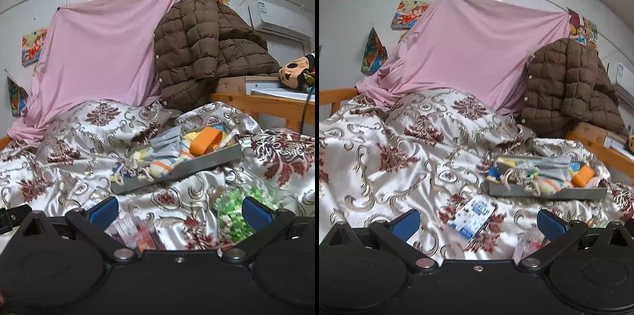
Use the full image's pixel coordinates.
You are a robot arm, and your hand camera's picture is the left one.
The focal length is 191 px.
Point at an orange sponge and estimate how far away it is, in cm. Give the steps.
Position in the image: (206, 142)
Endpoints: (197, 134), (214, 150)
Size in pixels = √((214 − 197)² + (150 − 134)²) = 23 px
Real size ≈ 5.8 cm
Depth = focal length × real size ÷ size in pixels = 191 × 5.8 ÷ 23 = 48.2 cm
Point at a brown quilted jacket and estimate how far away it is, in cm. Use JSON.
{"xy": [202, 50], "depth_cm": 76.1}
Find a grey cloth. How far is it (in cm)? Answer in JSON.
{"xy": [168, 142], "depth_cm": 47.6}
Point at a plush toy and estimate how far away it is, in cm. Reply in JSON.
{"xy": [299, 69], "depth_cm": 52.8}
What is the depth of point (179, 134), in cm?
47.0
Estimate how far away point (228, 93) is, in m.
0.775
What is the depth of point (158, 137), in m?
0.496
